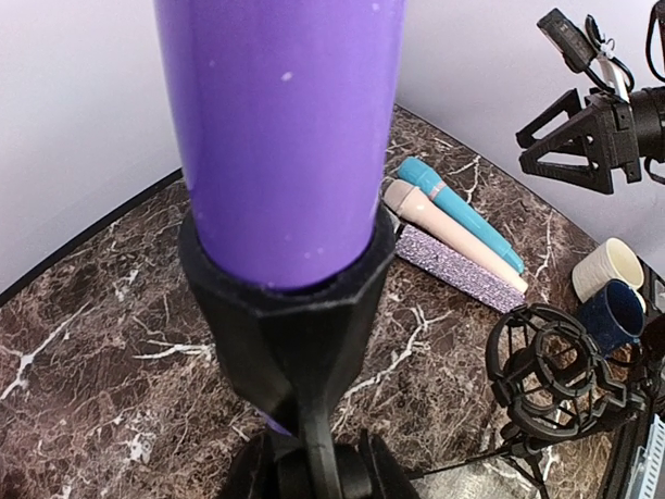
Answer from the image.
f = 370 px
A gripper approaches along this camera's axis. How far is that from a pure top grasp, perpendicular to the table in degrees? 39°
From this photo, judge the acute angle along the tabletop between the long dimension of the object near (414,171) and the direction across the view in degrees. 42°
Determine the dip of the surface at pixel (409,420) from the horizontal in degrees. 0°
